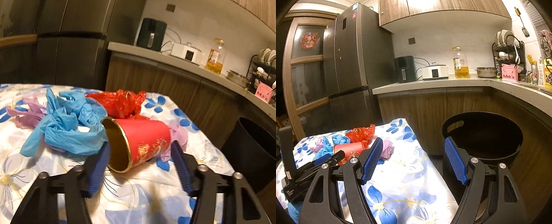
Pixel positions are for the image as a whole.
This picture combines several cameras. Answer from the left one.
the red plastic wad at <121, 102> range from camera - 0.250 metres
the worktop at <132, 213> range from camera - 0.106 metres
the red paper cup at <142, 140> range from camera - 0.138 metres
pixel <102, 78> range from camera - 0.862 metres
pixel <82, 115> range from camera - 0.216 metres
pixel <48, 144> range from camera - 0.138 metres
